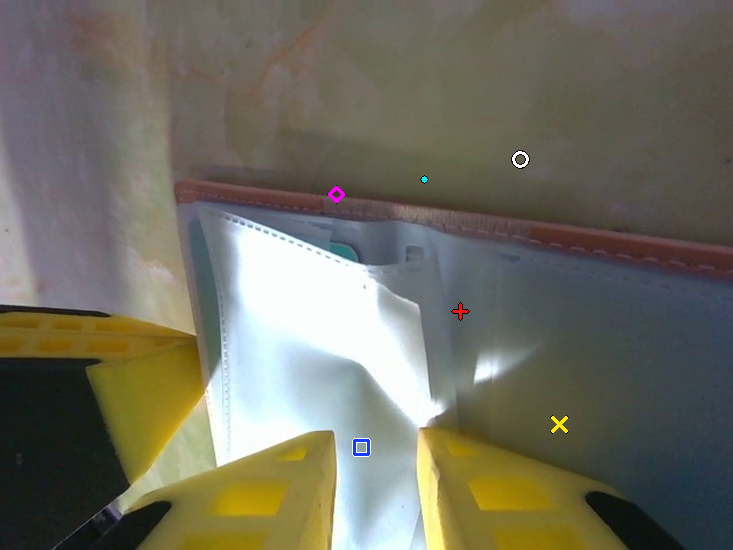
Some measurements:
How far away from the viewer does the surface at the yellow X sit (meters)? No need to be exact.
0.07

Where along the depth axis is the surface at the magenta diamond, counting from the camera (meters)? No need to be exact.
0.10

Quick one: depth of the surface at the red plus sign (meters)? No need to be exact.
0.08

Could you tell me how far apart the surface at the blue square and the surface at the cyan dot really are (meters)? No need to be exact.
0.07

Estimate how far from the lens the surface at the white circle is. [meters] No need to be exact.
0.07

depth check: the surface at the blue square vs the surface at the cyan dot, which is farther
surface at the blue square

